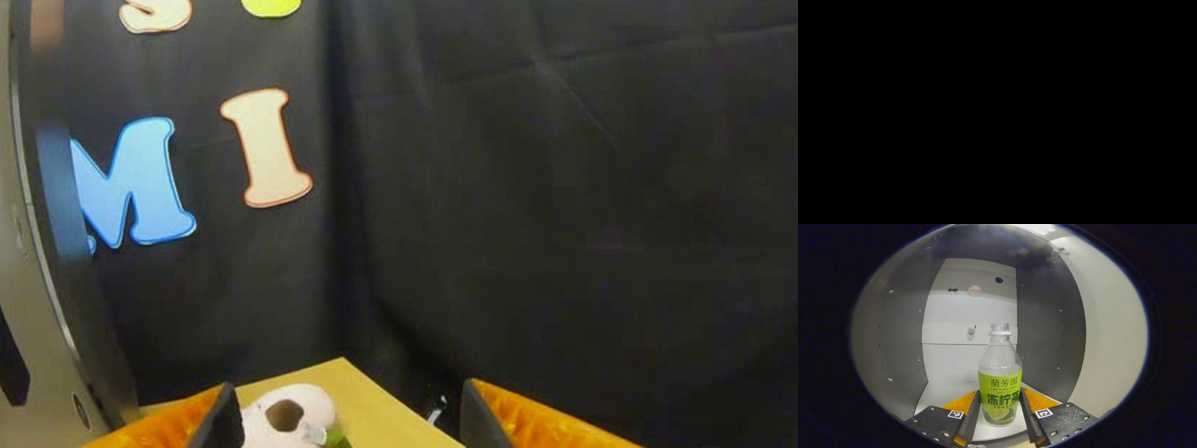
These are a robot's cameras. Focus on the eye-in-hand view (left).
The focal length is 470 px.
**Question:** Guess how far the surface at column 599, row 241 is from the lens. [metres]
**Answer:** 0.680

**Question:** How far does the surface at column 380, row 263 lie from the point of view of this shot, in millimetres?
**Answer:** 1050

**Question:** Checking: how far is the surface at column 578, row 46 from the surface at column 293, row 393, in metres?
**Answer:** 0.771

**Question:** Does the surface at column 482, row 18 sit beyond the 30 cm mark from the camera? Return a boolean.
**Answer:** true

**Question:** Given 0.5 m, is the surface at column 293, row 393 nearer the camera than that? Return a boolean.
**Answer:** false

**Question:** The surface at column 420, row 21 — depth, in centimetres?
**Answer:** 87.4

